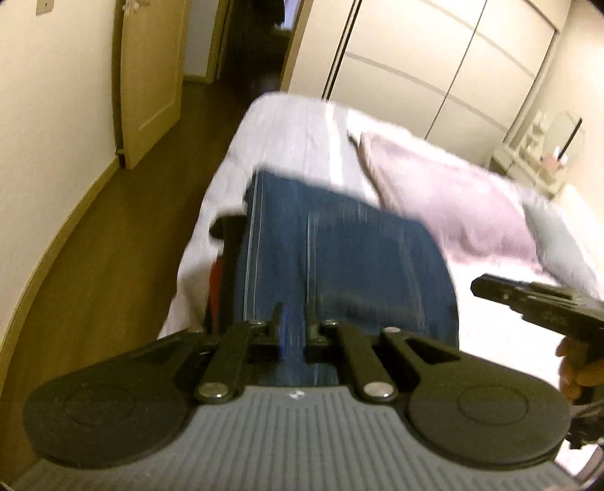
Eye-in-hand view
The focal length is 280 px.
Operator: Which one is more in the foreground, the spot at pixel (271, 54) or the spot at pixel (469, 427)?
Robot: the spot at pixel (469, 427)
Operator: Which one is more in the foreground, the spot at pixel (436, 116) or the spot at pixel (345, 389)?
Robot: the spot at pixel (345, 389)
Operator: Which one is more in the foreground, the spot at pixel (358, 89) or the spot at pixel (327, 24)?
Robot: the spot at pixel (327, 24)
Operator: If you stretched a string from the spot at pixel (327, 24) straight to the spot at pixel (436, 116), how long would it be? Round it.
Robot: 1.1 m
Operator: Estimate the camera's range to the spot at pixel (233, 181). Round it.
Robot: 0.5 m
Operator: For the log: distance between the spot at pixel (271, 54) and the spot at pixel (233, 181)? Round it.
Robot: 2.3 m
Operator: What distance is there between the spot at pixel (358, 89) and the spot at pixel (345, 389)? Round it.
Robot: 2.0 m
